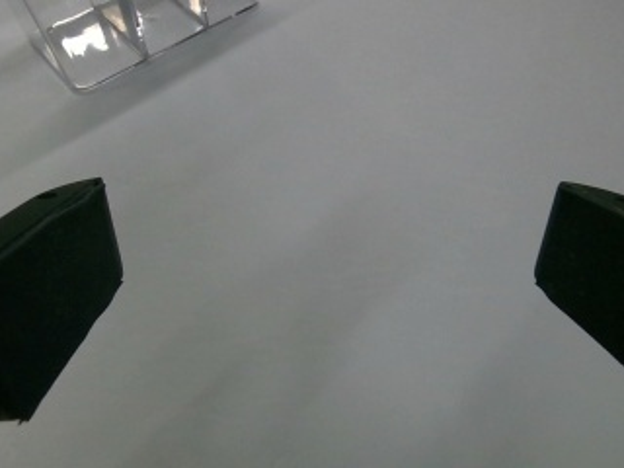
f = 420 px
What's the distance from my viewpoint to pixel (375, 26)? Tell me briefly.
Maybe 267 mm.

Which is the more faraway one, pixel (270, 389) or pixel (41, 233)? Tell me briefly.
Pixel (270, 389), I'd say.

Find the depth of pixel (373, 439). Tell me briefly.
Its depth is about 158 mm.

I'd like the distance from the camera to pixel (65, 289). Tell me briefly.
Somewhere near 70 mm.

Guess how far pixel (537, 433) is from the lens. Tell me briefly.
It's 165 mm away.

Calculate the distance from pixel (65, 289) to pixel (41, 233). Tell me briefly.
Roughly 11 mm in a straight line.

